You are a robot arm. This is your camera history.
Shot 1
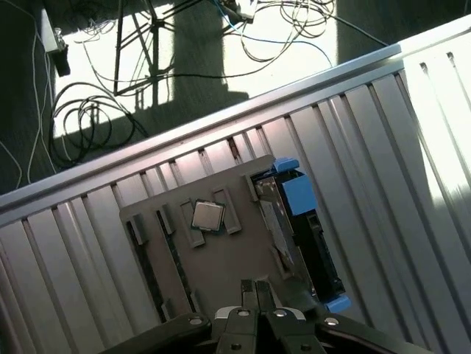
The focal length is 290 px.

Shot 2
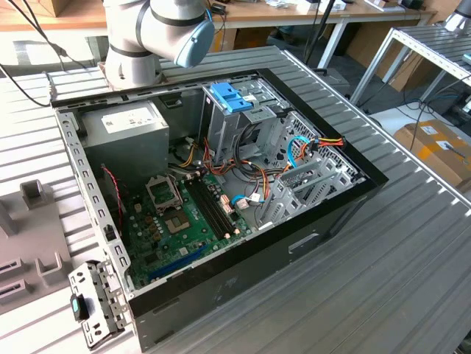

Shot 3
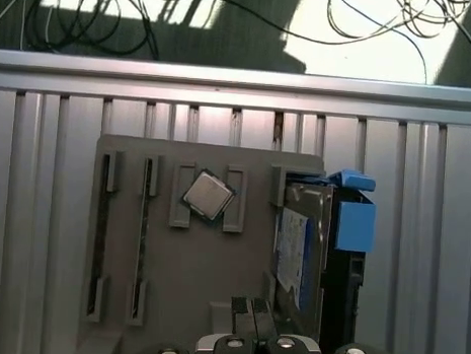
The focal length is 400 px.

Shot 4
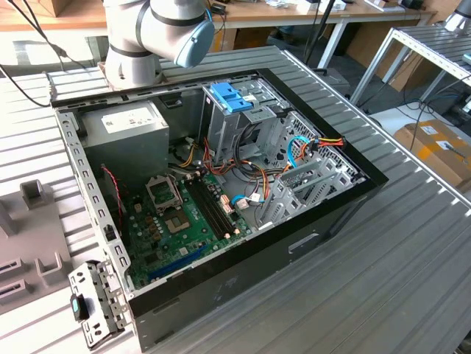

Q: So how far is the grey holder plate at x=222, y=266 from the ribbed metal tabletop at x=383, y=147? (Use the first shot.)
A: Roughly 26.0 cm
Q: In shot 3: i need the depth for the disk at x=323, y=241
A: Roughly 22.7 cm
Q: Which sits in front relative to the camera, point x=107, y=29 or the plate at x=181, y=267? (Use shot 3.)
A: The plate at x=181, y=267
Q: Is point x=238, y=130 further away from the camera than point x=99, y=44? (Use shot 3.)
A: No
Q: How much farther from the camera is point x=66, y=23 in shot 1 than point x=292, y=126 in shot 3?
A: 83.5 cm
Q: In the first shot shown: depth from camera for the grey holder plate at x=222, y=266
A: Roughly 36.1 cm
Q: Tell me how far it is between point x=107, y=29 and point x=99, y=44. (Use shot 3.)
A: Roughly 5.0 cm
